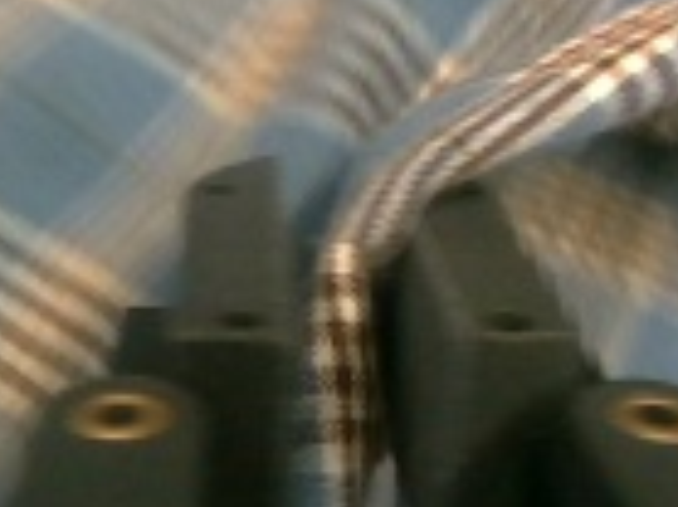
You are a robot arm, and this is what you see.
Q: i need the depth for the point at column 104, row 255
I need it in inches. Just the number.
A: 4.6
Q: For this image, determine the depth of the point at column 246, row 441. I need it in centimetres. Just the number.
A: 8.1
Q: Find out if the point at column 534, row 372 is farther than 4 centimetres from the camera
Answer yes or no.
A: Yes
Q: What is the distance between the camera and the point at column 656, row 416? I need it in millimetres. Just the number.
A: 78
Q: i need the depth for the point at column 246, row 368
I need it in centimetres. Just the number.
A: 8.0
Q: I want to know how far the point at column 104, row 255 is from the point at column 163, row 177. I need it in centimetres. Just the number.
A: 1.1
